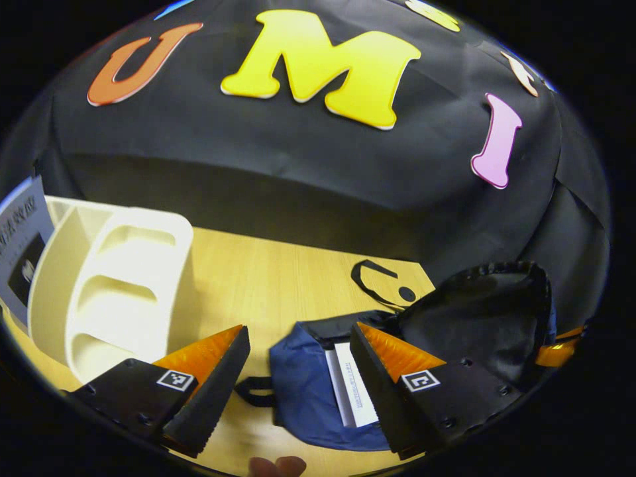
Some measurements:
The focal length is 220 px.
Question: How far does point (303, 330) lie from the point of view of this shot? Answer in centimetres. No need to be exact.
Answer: 28 cm

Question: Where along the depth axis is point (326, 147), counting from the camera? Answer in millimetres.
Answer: 357 mm

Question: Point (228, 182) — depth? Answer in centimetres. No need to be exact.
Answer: 37 cm

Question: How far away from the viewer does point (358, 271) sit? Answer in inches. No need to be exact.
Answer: 20 in

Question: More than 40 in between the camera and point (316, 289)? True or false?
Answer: False

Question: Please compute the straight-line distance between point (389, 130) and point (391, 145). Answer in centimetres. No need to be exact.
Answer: 4 cm

